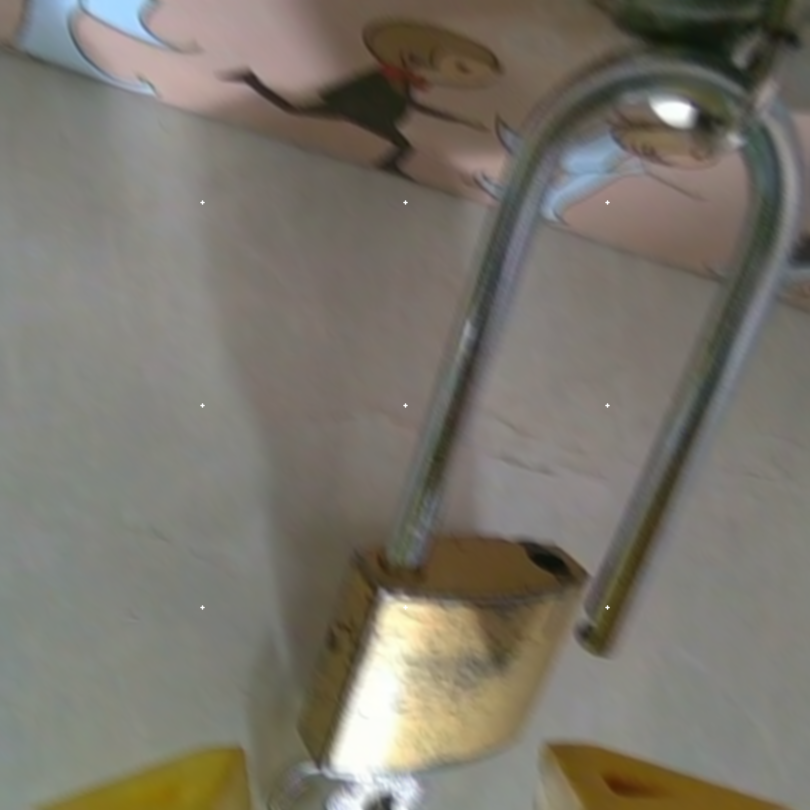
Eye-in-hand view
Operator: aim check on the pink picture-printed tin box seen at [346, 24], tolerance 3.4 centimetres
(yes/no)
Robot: No.
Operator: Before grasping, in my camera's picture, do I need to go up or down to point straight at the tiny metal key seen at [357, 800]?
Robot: Go down.
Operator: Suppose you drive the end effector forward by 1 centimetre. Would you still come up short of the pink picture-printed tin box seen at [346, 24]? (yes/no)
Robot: Yes.
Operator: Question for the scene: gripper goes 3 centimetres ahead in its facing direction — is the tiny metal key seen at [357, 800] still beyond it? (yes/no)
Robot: No.
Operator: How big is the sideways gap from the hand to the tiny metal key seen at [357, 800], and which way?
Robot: That's 0.4 centimetres left.
